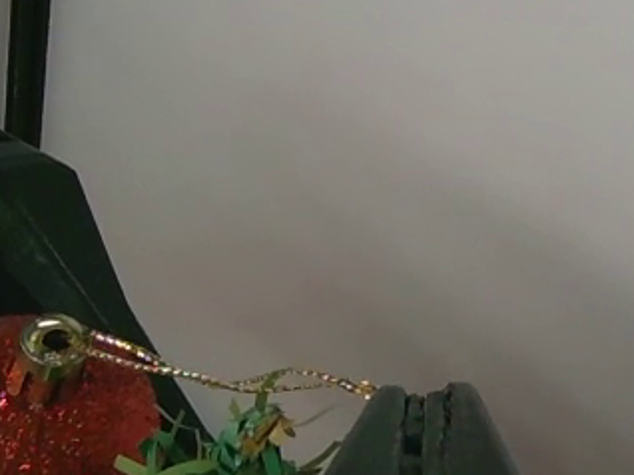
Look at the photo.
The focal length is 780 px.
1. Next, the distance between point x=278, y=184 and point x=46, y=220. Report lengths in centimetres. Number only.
45.9
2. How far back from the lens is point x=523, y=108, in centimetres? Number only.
45.0
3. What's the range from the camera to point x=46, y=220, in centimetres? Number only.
17.5
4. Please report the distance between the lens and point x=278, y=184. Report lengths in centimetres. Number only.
63.1
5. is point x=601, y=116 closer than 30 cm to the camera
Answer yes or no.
no
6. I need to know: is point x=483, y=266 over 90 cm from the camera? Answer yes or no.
no
